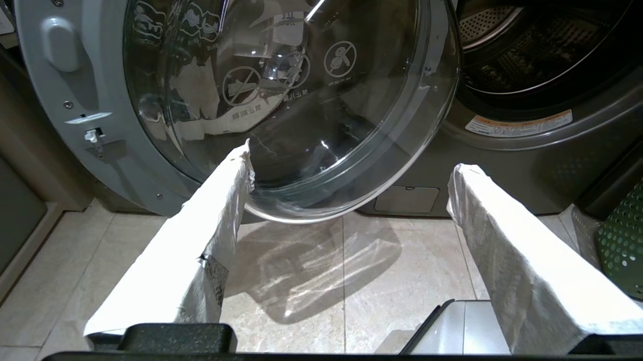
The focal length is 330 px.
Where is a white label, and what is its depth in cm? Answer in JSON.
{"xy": [492, 128], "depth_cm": 76.6}
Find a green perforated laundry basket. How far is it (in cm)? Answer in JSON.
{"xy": [619, 237], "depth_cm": 84.4}
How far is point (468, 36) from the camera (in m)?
1.119
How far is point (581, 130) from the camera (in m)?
0.749
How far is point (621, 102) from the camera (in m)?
0.707
